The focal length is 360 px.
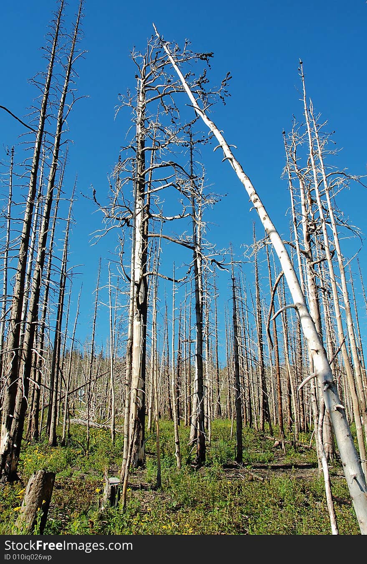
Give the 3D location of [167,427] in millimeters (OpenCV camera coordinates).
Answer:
(-1001, 9062, 22688)

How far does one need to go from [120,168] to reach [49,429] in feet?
33.7

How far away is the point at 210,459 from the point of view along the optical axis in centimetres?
1278

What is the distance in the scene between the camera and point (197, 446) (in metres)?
12.1

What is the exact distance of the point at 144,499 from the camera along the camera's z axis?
759cm

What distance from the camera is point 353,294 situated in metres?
23.2

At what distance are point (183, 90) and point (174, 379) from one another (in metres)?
8.06

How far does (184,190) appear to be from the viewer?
9.70 meters

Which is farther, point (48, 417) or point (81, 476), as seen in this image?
point (48, 417)

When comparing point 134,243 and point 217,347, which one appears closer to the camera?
point 134,243

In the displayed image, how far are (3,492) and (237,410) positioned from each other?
315 inches

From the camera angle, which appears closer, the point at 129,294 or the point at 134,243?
the point at 134,243

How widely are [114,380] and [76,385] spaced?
30892 mm

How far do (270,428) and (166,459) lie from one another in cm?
887

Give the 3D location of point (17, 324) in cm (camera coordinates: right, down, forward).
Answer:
(-373, 96, 816)

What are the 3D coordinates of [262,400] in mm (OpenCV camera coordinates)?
(4616, 6845, 21141)

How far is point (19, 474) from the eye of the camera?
8773 millimetres

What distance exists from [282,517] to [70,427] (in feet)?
52.6

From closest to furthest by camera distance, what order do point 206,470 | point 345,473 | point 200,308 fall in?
1. point 345,473
2. point 206,470
3. point 200,308

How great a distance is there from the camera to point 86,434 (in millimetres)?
17141

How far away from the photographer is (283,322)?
65.5 ft

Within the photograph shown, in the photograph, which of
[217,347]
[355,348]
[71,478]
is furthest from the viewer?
[217,347]

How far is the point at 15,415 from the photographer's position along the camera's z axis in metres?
8.22
